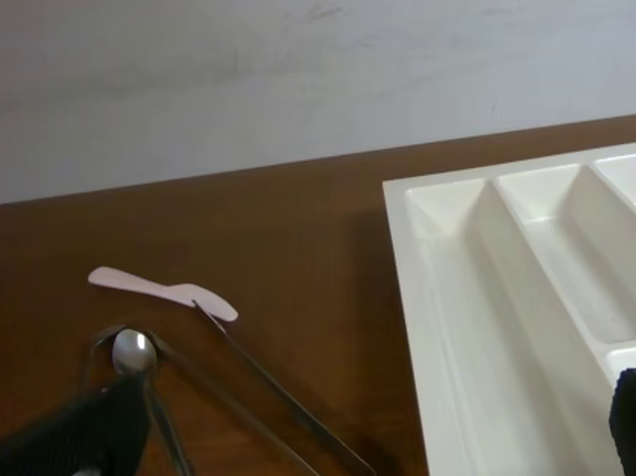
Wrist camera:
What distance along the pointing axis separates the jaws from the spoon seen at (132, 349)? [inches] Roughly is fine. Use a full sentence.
In the pointing direction, the distance still to close between the jaws and the spoon seen at (132, 349) is 8 inches.

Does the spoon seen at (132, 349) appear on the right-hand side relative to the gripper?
No.

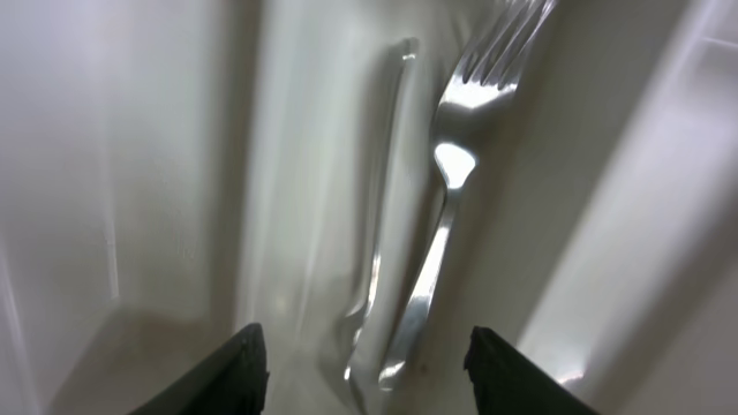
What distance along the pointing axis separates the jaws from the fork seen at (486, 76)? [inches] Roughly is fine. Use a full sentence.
In the pointing direction, the distance still to close between the jaws and the fork seen at (486, 76) is 3 inches.

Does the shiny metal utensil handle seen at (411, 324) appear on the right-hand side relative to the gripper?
Yes.

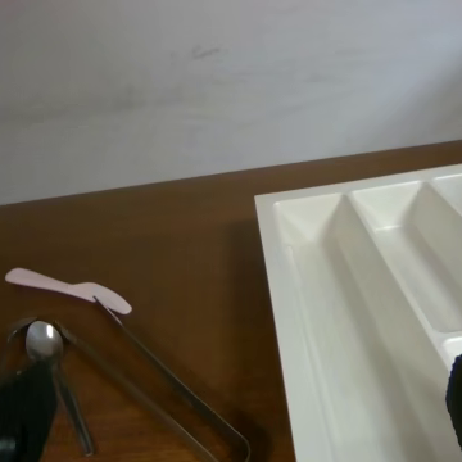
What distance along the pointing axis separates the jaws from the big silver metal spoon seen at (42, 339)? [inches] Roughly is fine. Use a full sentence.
In the pointing direction, the distance still to close between the jaws and the big silver metal spoon seen at (42, 339) is 8 inches.

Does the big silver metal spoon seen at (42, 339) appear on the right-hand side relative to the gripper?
No.

